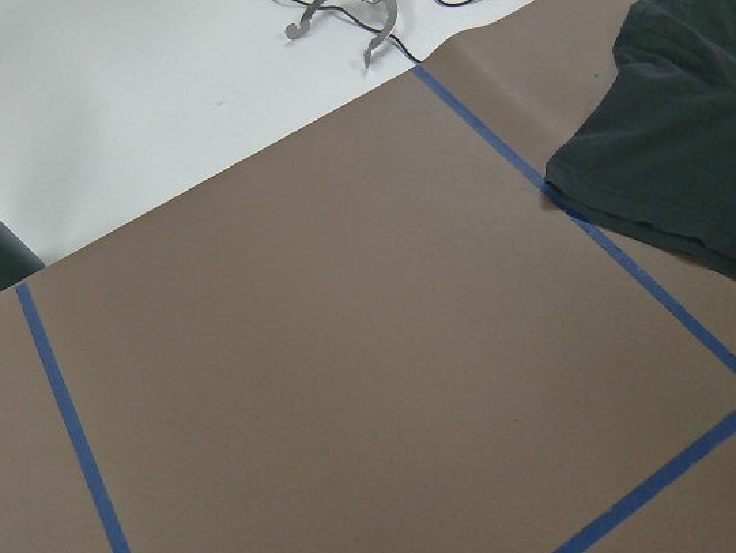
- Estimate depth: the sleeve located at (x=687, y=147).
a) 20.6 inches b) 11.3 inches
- a)
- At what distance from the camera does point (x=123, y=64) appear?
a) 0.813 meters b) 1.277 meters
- a)
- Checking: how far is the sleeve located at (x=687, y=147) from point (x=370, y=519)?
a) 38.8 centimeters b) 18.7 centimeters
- a)
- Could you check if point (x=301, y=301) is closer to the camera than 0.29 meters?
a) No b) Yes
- a)
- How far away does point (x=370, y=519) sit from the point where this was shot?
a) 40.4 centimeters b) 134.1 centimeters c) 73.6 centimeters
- a)
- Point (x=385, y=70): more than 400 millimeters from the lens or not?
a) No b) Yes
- b)
